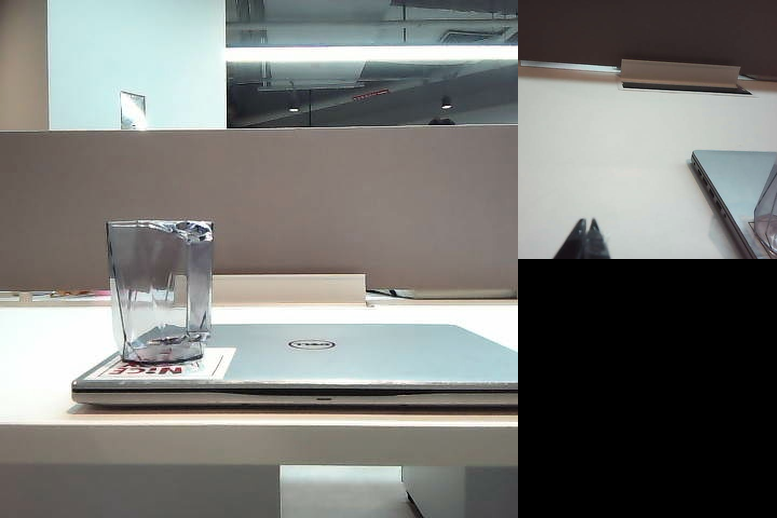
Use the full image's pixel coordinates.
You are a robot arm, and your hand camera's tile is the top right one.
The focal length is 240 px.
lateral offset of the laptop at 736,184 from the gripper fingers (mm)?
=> Should be 174 millimetres to the right.
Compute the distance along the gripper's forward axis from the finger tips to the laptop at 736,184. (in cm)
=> Around 18.9 centimetres forward.
